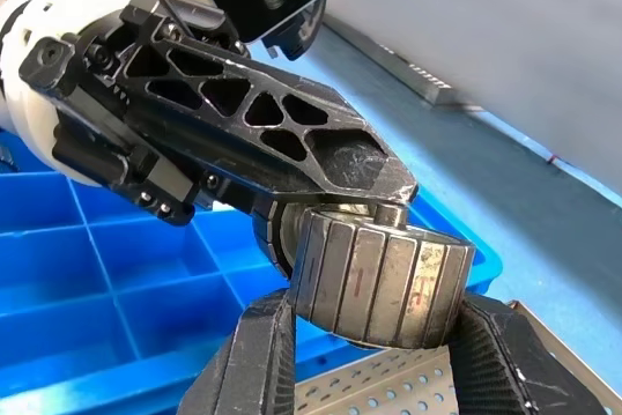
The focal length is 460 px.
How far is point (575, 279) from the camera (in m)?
0.439
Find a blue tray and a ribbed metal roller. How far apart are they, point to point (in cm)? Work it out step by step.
Blue tray: at (94, 306), depth ≈ 20.4 cm
Ribbed metal roller: at (378, 281), depth ≈ 8.1 cm
Difference across the image ≈ 11.3 cm
Depth difference = 20.4 - 8.1 = 12.3 cm
Total distance = √(difference across the image² + depth difference²) = √(11.3² + 12.3²) = 16.7 cm
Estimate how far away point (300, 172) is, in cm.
9.3
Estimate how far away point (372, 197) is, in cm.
9.3
